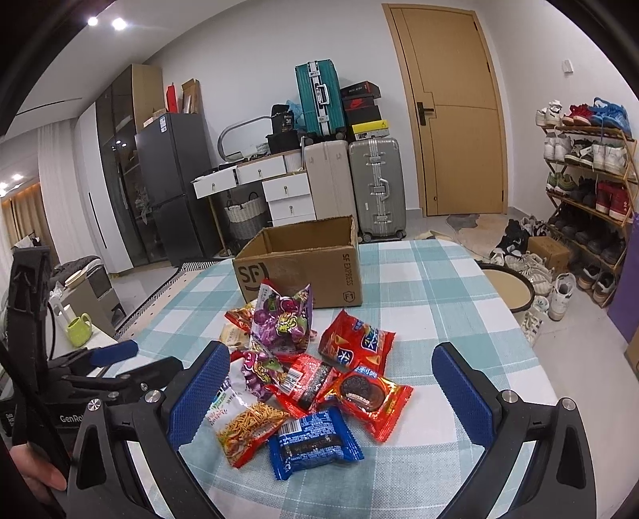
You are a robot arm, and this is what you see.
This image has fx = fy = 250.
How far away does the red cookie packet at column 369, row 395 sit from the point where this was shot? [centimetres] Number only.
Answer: 23.4
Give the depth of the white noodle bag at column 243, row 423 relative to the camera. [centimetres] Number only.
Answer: 20.1
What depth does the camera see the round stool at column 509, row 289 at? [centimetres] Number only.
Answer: 66.1
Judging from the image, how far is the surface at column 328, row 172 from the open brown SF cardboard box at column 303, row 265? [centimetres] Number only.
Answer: 158.0
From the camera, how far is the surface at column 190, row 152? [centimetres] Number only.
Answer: 195.8
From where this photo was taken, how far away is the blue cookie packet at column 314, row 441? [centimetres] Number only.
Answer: 20.0
